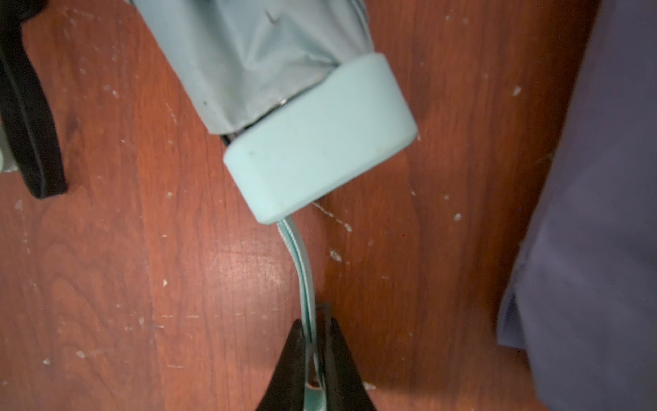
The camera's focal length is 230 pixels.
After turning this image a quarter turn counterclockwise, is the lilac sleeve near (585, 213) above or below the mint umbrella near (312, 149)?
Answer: above
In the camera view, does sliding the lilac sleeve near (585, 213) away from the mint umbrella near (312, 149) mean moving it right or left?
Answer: right
